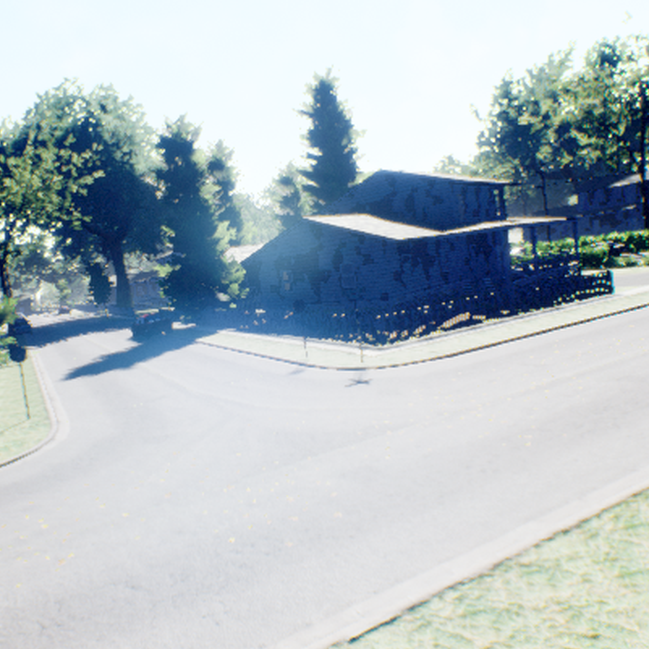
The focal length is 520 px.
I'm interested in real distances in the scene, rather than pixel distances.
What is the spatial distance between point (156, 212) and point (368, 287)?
44836 millimetres

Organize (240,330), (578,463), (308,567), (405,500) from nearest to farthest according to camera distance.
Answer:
(308,567)
(405,500)
(578,463)
(240,330)

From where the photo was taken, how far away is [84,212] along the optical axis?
60608 mm

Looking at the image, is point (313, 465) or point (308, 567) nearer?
point (308, 567)

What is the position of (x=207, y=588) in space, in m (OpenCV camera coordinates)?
(-1.47, 3.24, 6.43)

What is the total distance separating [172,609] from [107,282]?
62.6 metres

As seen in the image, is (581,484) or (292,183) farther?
(292,183)

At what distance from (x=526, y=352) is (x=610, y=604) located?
12.9m

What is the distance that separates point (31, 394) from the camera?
19.4 metres

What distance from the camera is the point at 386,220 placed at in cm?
3689

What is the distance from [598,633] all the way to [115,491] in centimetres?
765

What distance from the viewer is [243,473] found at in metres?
9.87

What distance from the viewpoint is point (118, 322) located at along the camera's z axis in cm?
5487

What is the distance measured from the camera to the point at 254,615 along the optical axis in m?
5.90

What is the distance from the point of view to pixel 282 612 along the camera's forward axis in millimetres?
5937

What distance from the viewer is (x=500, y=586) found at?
6.02 m

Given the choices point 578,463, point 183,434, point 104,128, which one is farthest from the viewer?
point 104,128

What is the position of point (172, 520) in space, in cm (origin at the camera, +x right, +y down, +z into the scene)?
(-247, 312, 821)

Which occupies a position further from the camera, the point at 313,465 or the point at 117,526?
the point at 313,465

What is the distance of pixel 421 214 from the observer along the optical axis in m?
39.6

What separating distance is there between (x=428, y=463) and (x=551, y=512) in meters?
2.29

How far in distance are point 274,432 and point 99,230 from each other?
2545 inches

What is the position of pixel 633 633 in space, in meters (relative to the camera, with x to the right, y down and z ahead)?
(2.71, 2.75, 5.27)
